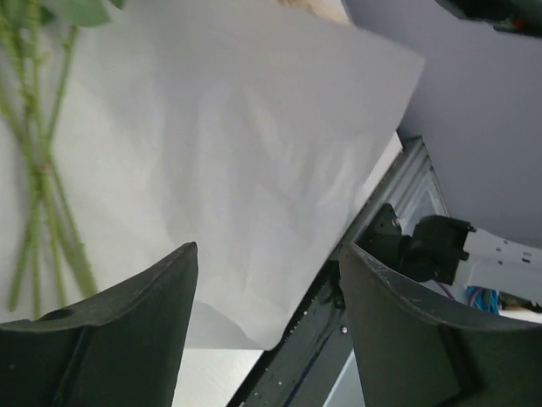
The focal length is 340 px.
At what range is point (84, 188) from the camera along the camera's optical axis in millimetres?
289

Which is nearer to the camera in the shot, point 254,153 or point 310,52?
point 254,153

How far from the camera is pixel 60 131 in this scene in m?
0.280

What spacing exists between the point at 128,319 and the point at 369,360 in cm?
7.2

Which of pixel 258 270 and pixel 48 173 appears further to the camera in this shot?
pixel 258 270

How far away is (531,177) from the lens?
2.099 feet

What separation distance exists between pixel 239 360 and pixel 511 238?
0.668 metres

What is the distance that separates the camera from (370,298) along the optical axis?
0.336 ft

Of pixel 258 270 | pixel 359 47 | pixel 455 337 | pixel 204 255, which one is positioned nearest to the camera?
pixel 455 337

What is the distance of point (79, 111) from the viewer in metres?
0.290

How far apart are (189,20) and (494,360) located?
0.404 meters

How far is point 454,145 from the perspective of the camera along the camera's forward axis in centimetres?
69.0

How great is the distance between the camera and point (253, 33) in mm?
427

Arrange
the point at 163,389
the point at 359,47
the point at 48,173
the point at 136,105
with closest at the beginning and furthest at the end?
the point at 163,389 < the point at 48,173 < the point at 136,105 < the point at 359,47

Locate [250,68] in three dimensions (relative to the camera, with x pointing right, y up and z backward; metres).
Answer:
(-0.025, 0.165, -0.420)

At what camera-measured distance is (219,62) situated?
39.0 centimetres

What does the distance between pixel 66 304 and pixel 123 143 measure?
14.5cm

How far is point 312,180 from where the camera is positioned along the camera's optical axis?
0.484 m

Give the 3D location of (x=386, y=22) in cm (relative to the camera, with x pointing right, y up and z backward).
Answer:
(21.1, 32.9, -61.9)

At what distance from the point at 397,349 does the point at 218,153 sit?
32.5 cm

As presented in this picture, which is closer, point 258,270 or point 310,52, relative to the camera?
point 258,270

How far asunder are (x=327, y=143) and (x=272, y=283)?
0.225 metres

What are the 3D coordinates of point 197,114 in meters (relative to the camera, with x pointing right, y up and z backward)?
(-0.079, 0.095, -0.366)
